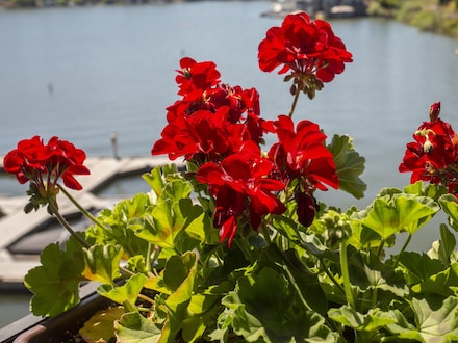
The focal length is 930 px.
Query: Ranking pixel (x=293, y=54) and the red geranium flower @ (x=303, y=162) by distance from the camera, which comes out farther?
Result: Pixel (x=293, y=54).
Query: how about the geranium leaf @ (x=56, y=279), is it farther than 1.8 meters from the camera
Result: No.
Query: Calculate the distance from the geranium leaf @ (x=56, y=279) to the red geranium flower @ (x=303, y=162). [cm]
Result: 32.5 centimeters.
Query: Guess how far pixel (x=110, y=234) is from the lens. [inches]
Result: 43.5 inches.
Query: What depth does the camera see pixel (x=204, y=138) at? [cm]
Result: 94.0 centimeters.
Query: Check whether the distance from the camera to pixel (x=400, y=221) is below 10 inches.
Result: No.
